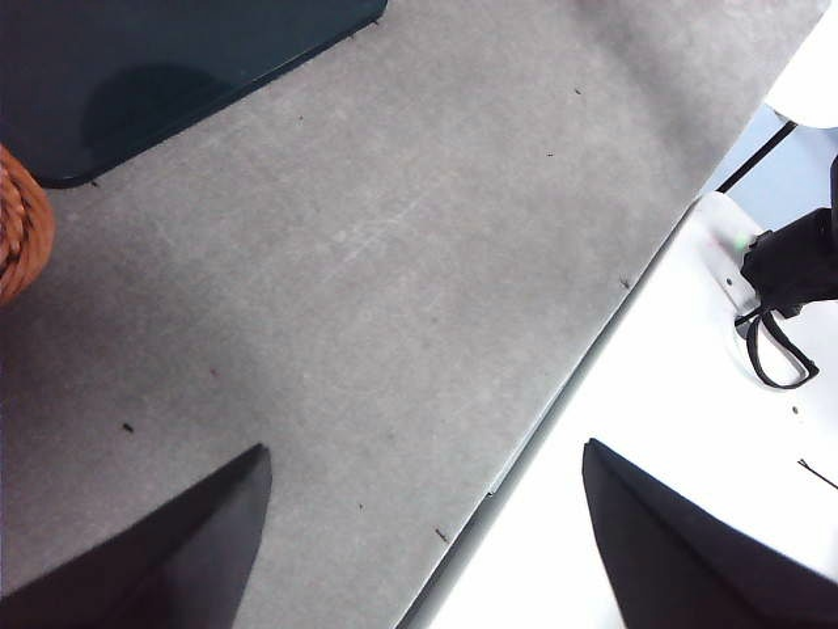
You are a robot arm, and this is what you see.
Give me the in-plane correction for aiming the gripper at the brown wicker basket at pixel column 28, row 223. I need it in mm. Use a full sentence.
You point straight at the brown wicker basket after moving 147 mm to the left and 26 mm up.
Advance the TCP 200 mm along its approach direction: would it remain short of the brown wicker basket? (yes/no)
No
